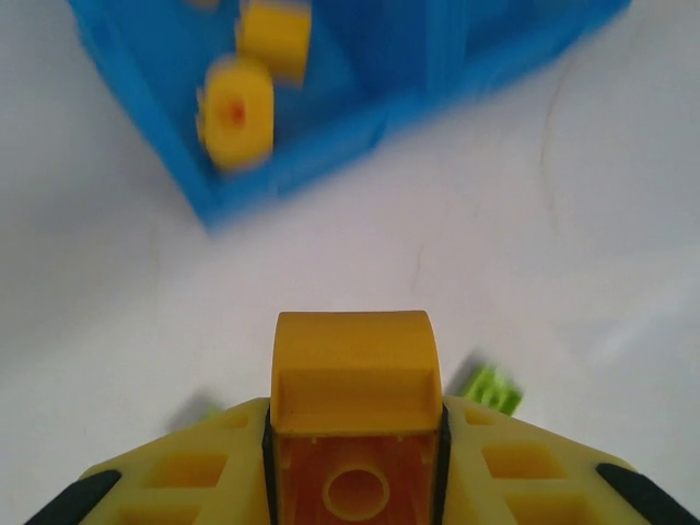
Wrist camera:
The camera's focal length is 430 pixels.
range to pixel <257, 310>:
0.262 m.
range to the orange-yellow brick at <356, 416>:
0.080 m.
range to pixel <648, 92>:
0.339 m.
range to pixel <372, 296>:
0.275 m.
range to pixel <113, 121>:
0.266 m.
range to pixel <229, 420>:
0.079 m.
